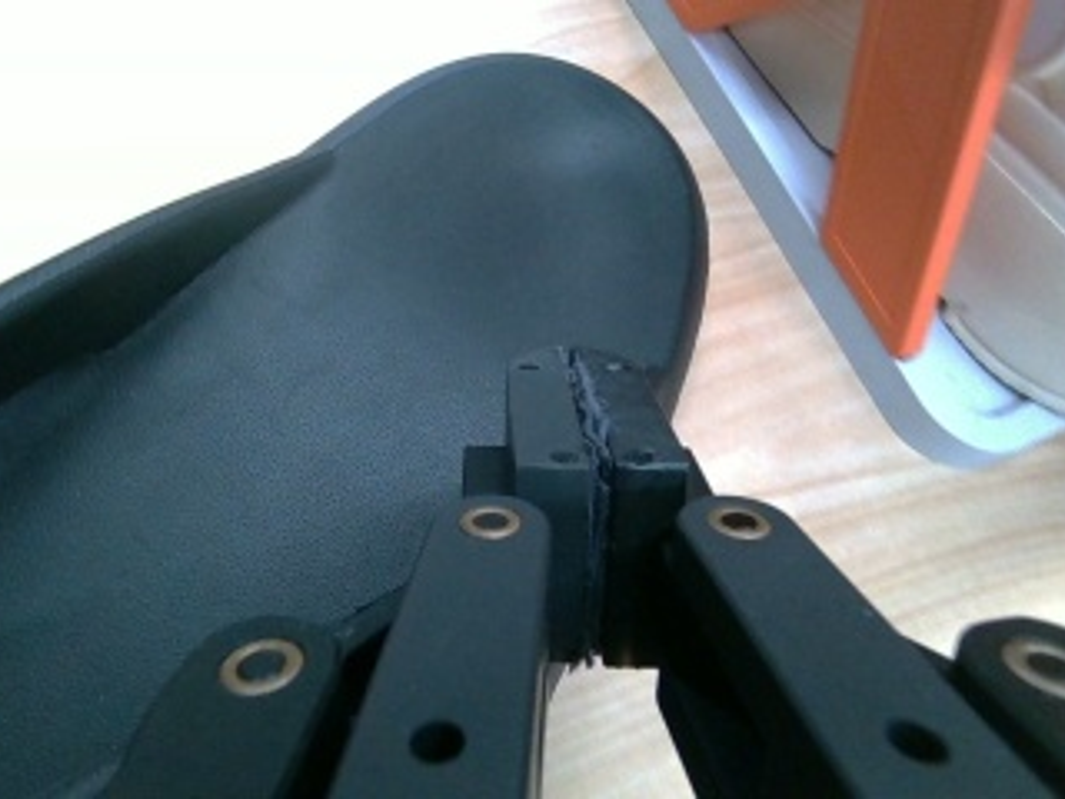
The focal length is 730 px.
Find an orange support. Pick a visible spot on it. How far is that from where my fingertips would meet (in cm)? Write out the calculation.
Where the fingertips would meet: at (560, 412), depth ~ 11.2 cm
Orange support: at (933, 58), depth ~ 14.4 cm
Forward = object depth - fingertip depth = 14.4 - 11.2 = 3.2 cm
Right of the fingertips ~ 7.8 cm
Down from the fingertips ~ -7.1 cm
Total distance = sqrt(forward**2 + right**2 + down**2) = sqrt(3.2**2 + 7.8**2 + (-7.1)**2) = 11.0 cm
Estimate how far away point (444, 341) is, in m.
0.161
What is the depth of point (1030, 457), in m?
0.188
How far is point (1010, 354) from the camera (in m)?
0.176
